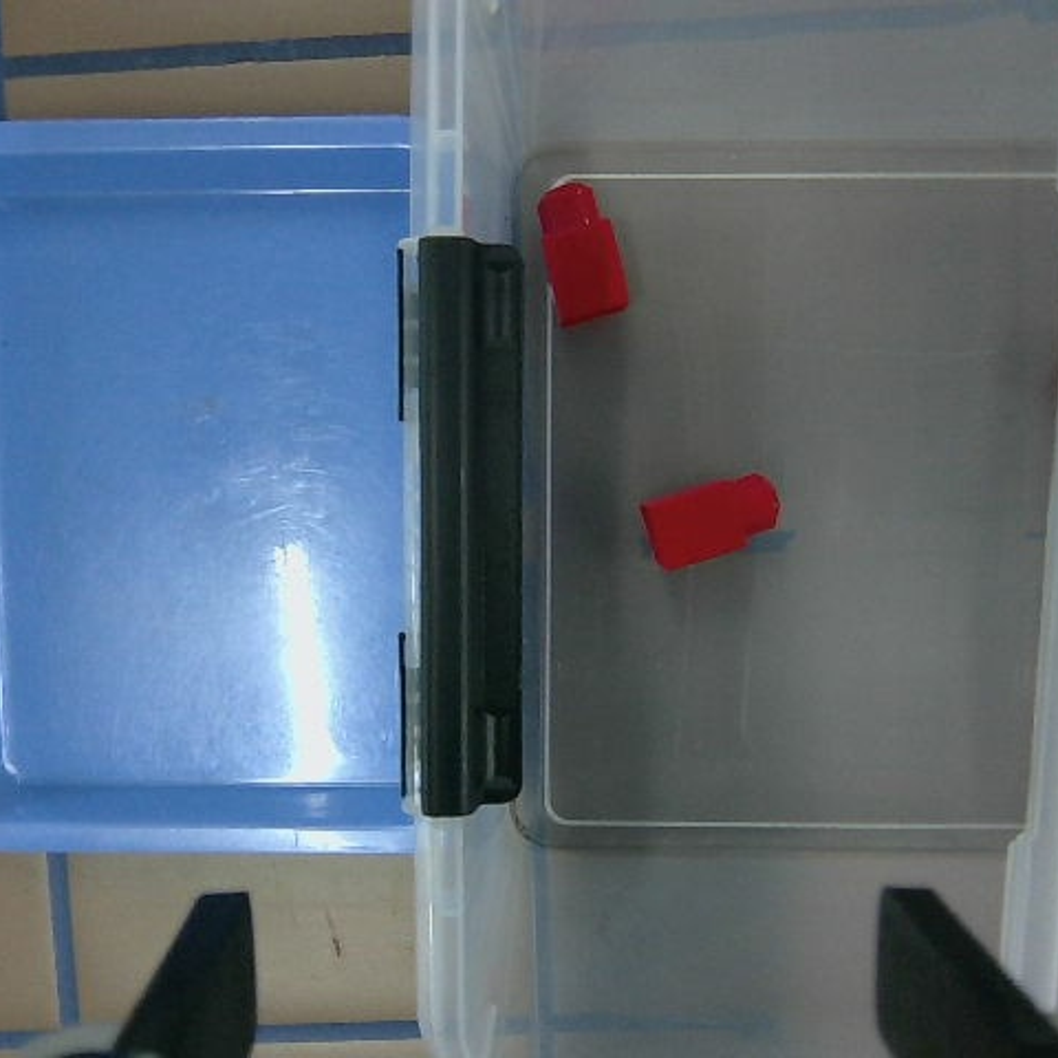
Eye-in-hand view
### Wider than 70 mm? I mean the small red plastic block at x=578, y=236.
no

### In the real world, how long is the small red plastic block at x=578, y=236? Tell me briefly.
Roughly 60 mm at its longest.

